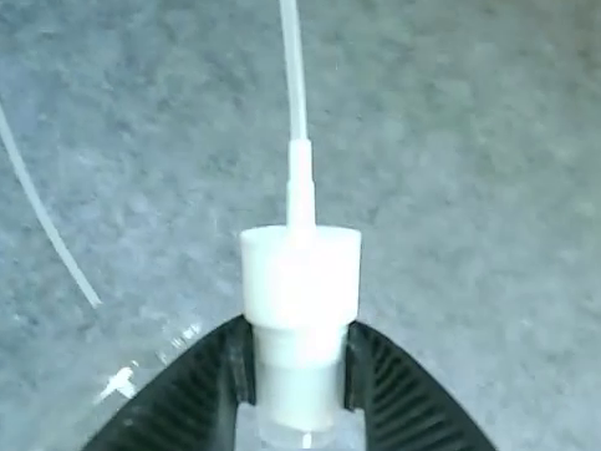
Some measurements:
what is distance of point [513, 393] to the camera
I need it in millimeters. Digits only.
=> 233
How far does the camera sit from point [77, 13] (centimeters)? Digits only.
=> 20.0
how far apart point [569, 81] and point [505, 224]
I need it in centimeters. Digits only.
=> 6.4
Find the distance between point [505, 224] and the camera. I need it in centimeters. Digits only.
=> 22.7
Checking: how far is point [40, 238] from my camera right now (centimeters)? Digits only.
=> 20.5
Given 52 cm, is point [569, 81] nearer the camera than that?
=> yes
